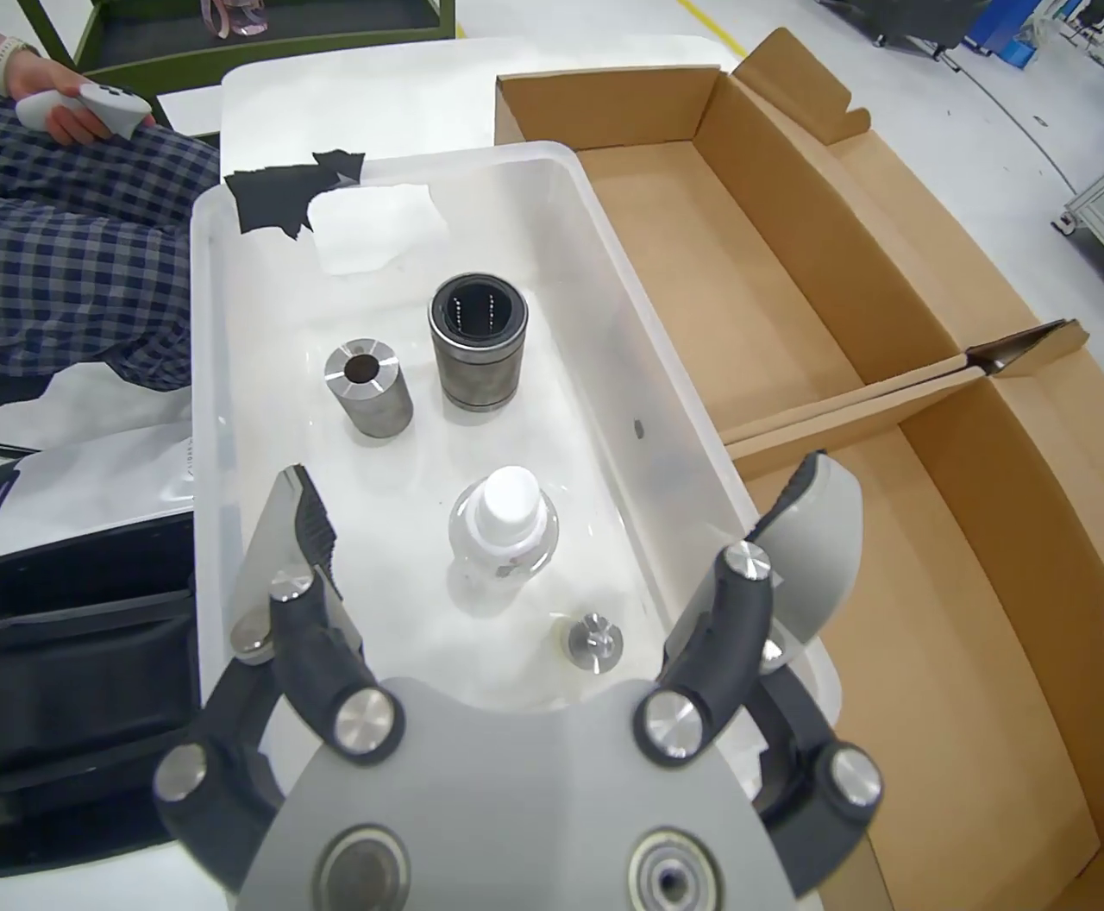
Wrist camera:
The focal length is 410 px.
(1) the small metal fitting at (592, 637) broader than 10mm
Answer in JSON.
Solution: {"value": true}
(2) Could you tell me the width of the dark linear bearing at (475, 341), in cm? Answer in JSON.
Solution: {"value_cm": 4.6}
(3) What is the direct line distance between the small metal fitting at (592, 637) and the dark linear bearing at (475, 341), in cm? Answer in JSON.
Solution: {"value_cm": 16.8}
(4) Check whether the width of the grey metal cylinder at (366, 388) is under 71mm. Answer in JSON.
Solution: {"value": true}
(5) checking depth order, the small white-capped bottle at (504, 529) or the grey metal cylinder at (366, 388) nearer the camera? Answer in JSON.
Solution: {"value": "small white-capped bottle"}
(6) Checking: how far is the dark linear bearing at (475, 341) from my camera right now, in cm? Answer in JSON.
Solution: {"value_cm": 20.5}
